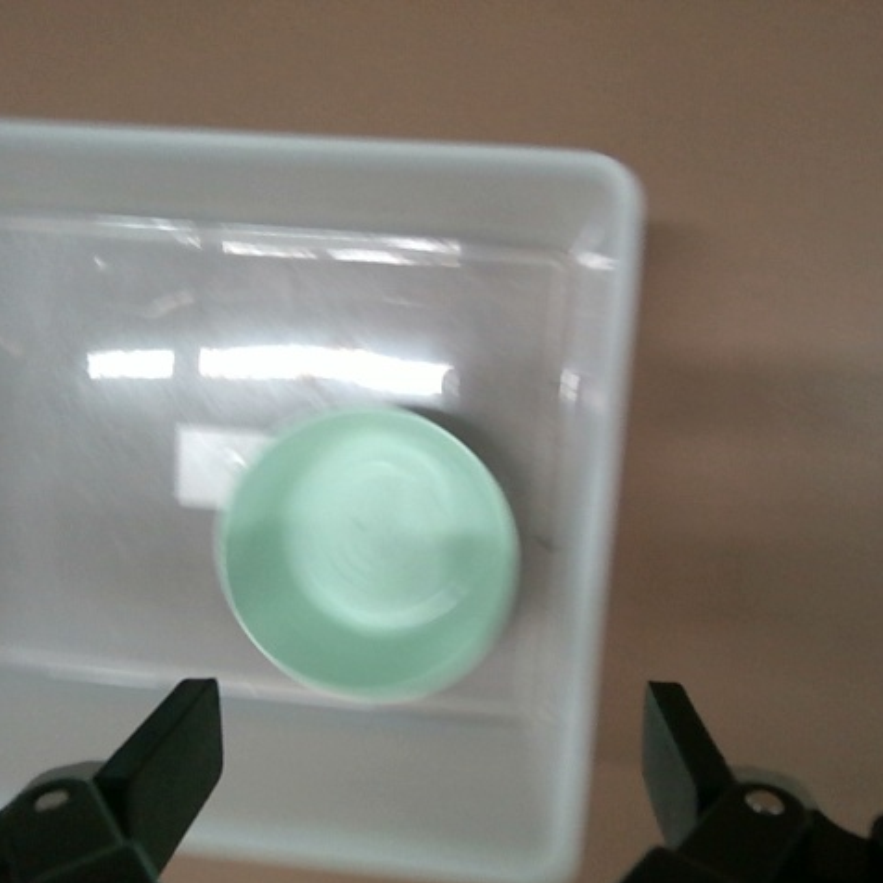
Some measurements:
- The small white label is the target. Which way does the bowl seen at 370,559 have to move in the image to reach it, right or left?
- Left.
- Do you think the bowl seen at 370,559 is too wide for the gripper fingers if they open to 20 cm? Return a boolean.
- False
